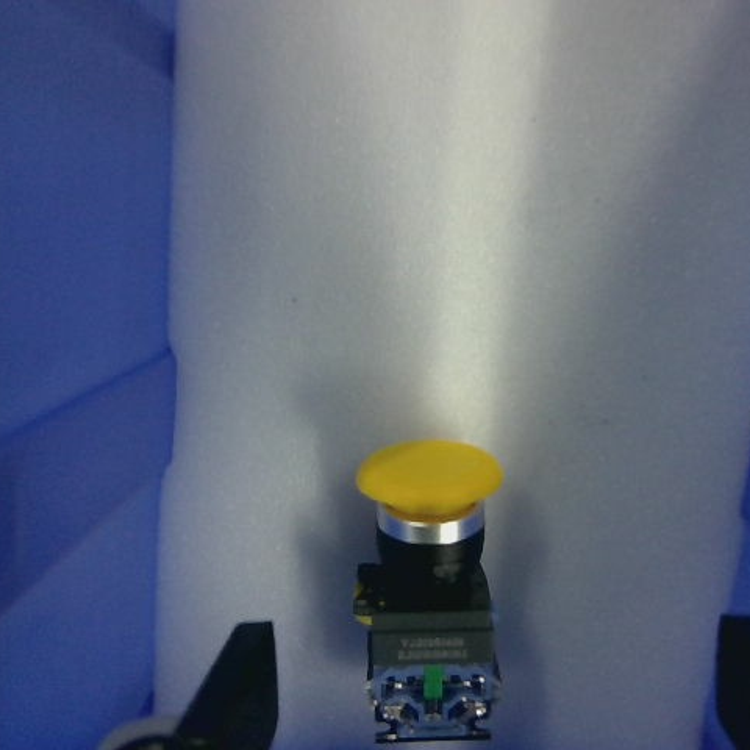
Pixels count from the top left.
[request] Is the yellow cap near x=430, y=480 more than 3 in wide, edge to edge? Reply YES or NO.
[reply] NO.
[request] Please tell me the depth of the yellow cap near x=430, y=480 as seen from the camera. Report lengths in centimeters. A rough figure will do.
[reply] Roughly 19 cm.
